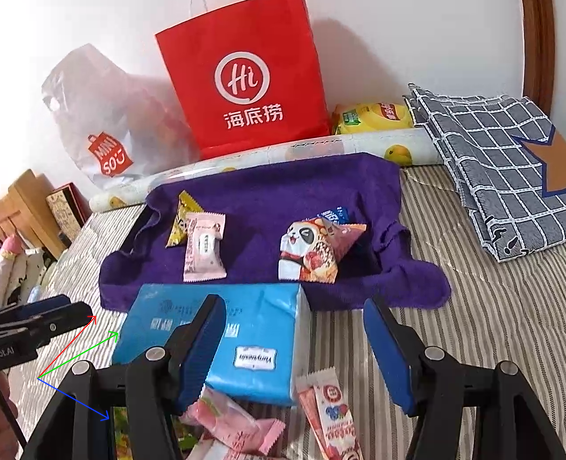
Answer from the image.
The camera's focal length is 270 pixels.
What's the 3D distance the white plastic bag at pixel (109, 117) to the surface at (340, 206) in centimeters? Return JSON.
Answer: {"estimate_cm": 39.6}
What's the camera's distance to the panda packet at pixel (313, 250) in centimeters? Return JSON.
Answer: {"estimate_cm": 20.8}
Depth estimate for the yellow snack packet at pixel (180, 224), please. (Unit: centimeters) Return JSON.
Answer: {"estimate_cm": 31.6}
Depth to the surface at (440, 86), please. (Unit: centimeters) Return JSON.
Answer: {"estimate_cm": 41.6}
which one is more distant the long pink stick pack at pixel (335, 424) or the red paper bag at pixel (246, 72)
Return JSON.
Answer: {"estimate": "red paper bag"}
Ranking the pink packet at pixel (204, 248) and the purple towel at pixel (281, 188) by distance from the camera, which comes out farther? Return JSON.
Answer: {"estimate": "purple towel"}
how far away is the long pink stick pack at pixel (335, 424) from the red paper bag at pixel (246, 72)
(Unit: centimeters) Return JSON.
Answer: {"estimate_cm": 41.5}
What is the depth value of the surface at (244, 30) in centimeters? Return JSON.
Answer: {"estimate_cm": 30.0}
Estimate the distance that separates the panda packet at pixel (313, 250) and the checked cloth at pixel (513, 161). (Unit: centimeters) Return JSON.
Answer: {"estimate_cm": 31.9}
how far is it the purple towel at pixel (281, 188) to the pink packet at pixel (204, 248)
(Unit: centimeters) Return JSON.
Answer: {"estimate_cm": 14.6}
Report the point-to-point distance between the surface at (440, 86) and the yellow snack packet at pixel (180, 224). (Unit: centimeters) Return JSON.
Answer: {"estimate_cm": 52.1}
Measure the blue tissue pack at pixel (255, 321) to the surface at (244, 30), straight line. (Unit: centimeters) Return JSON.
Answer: {"estimate_cm": 35.8}
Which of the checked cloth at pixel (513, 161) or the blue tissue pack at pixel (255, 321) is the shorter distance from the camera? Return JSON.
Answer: {"estimate": "blue tissue pack"}
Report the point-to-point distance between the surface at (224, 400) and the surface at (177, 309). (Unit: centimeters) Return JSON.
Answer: {"estimate_cm": 8.0}
